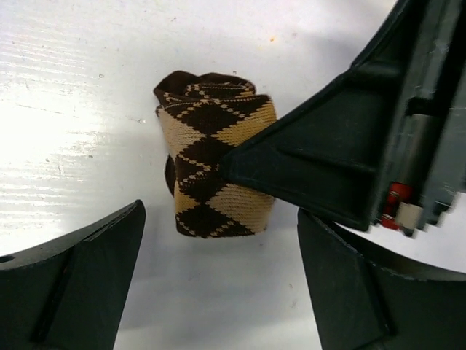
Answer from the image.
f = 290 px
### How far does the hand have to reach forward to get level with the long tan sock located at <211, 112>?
~4.3 cm.

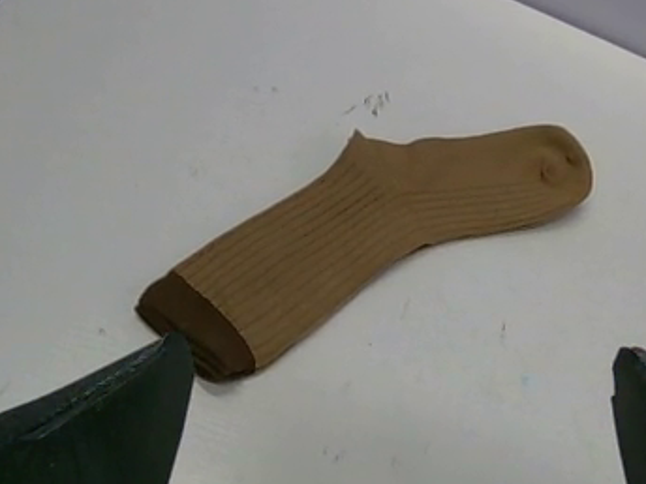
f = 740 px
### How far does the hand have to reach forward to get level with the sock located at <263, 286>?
~17.8 cm.

